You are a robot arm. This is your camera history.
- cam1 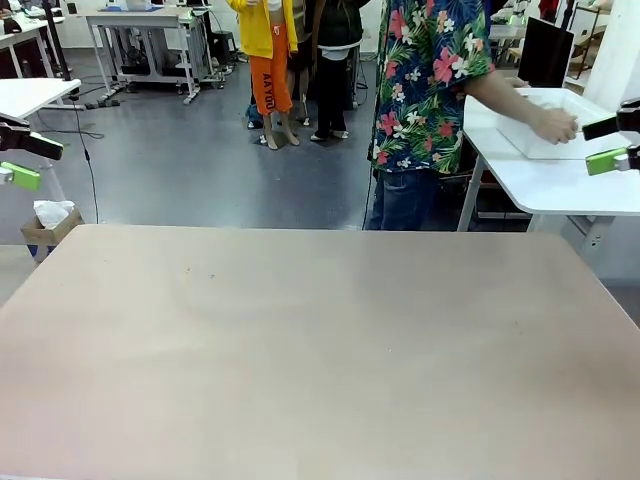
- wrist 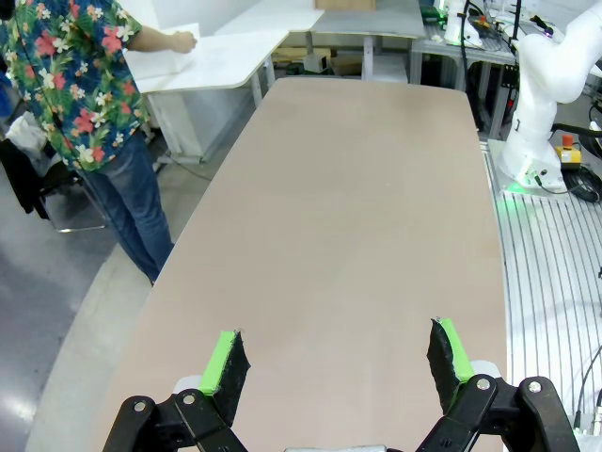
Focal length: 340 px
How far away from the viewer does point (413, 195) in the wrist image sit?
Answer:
Roughly 65.3 cm
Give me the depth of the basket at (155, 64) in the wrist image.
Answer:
Roughly 123.6 cm
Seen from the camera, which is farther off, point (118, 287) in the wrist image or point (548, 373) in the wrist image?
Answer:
Point (118, 287) in the wrist image
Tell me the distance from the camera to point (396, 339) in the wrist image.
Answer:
Roughly 47.3 cm
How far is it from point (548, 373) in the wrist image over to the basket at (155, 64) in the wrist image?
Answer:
Roughly 165.7 cm
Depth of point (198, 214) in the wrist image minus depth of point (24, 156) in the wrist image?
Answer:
Roughly -89.8 cm
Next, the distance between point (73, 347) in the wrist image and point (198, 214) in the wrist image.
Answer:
Roughly 145.1 cm
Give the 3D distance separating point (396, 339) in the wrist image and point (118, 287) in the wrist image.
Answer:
Roughly 170.9 cm
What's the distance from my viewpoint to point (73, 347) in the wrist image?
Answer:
Roughly 147.8 cm
